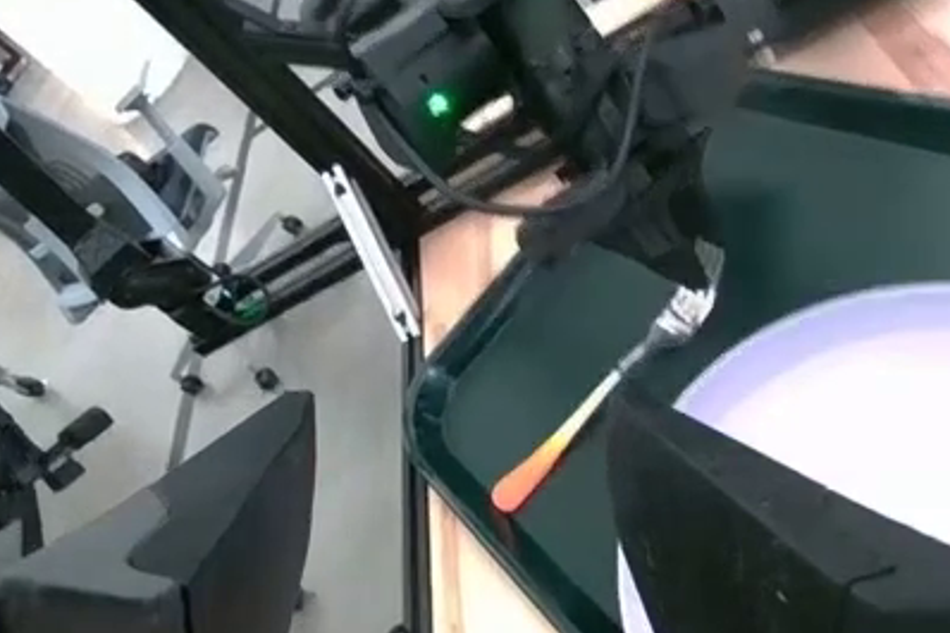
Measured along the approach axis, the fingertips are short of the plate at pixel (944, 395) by 222 mm.
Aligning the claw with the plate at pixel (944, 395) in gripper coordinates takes 250 mm to the right and 113 mm down.
